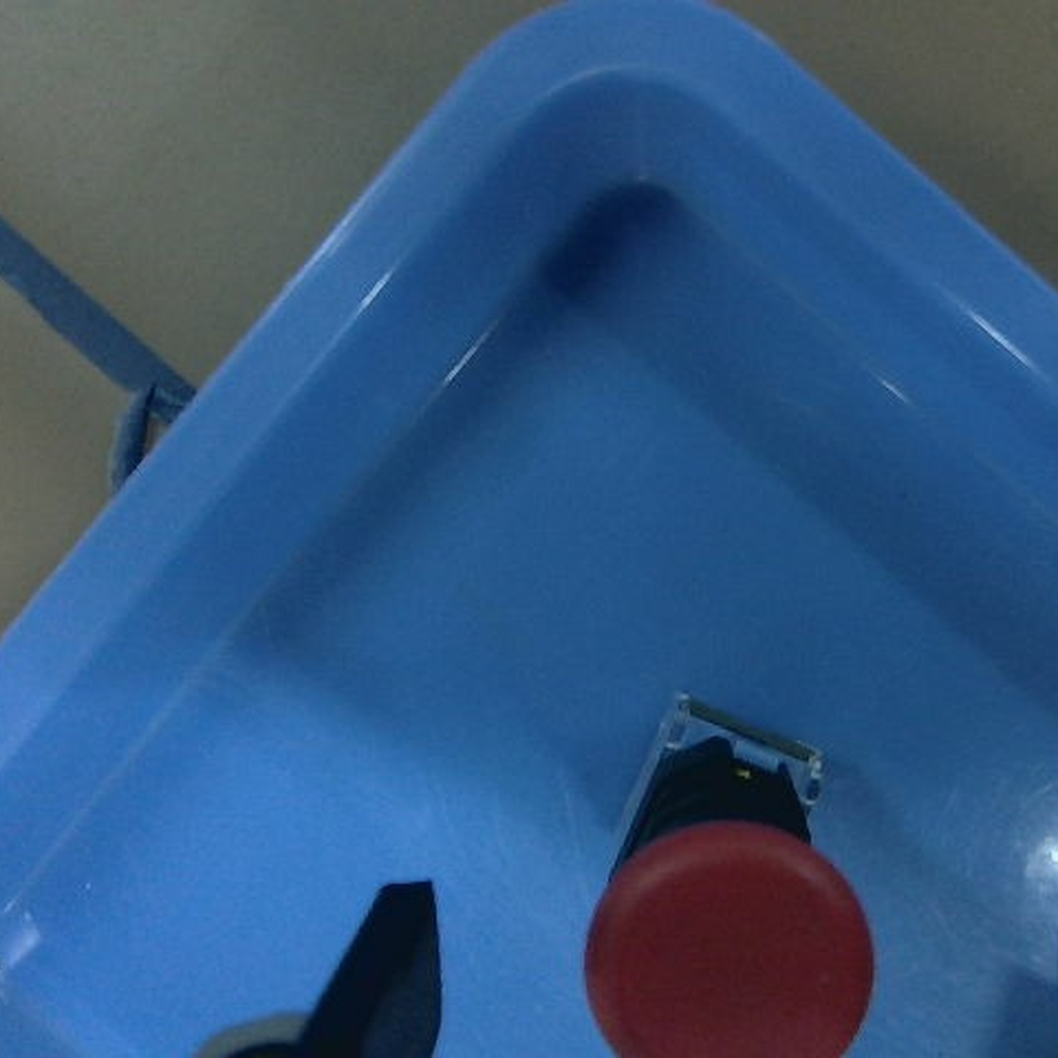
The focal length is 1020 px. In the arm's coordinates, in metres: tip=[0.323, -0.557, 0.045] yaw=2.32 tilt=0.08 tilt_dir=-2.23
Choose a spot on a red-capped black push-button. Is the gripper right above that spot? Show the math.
Red-capped black push-button: at (730, 944)
Spot straight below the gripper: (742, 899)
Gap right in the image ≈ -0.003 m
Gap up in the image ≈ 0.003 m
Image right, in the arm's axes = (cos(yaw), sin(yaw)) = (cos(2.32), sin(2.32)) = (-0.681, 0.732)
Image up, in the arm's axes = (-sin(yaw), cos(yaw)) = (-0.732, -0.681)
Move = gap right * image right + gap up * image up = -0.003 * (-0.681, 0.732) + 0.003 * (-0.732, -0.681) = (0.000, -0.004) m
New position = tip + move = (0.323, -0.557) + (0.000, -0.004) = (0.323, -0.561) m
Length of the move = sqrt(0.000^2 + (-0.004)^2) = 0.004 m
Lined up (within 0.02 m)? 0.004 < 0.02, so yes
